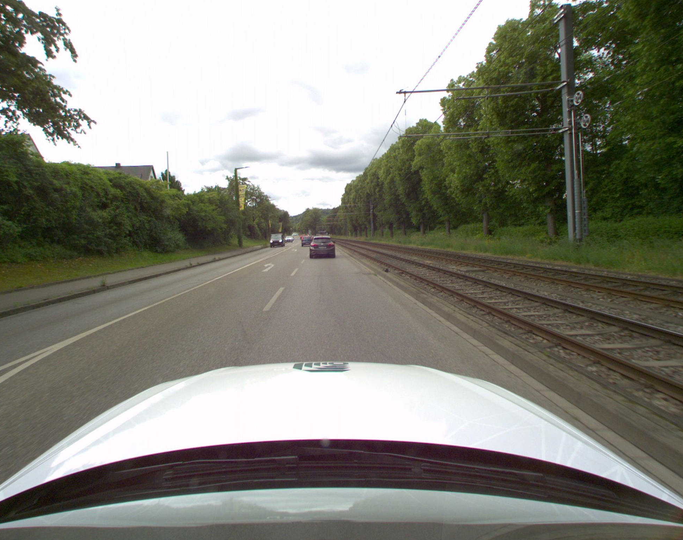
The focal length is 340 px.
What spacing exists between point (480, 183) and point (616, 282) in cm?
2163

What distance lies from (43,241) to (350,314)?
1638 centimetres

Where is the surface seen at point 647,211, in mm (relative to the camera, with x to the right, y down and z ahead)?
(14047, -2743, 16641)

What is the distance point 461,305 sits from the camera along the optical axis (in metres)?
7.80

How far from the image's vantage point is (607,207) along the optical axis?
58.2 ft

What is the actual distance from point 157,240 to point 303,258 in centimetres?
1124

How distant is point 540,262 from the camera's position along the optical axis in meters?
15.1

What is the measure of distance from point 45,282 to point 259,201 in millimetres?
60666

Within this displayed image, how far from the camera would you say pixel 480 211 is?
31.0 meters

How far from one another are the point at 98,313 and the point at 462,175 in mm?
25833

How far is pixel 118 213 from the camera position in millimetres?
18595

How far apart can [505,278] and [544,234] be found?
11.0 meters

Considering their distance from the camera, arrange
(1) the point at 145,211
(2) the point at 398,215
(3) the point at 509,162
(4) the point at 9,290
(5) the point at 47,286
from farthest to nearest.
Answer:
(2) the point at 398,215, (1) the point at 145,211, (3) the point at 509,162, (5) the point at 47,286, (4) the point at 9,290

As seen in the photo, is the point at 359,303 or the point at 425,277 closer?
the point at 359,303

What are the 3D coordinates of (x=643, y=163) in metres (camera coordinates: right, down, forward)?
(11.75, -4.16, 13.85)

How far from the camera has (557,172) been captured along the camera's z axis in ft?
62.1

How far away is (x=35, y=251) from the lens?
14123 mm

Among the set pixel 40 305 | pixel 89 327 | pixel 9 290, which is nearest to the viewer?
pixel 89 327

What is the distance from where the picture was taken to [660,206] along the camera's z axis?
51.7ft

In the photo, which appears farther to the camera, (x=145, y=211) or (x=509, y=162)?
(x=145, y=211)

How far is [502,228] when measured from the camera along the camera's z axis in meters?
26.2

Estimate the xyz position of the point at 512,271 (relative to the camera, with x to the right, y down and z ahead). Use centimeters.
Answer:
(617, -2, 1295)

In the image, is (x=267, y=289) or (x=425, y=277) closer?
(x=267, y=289)
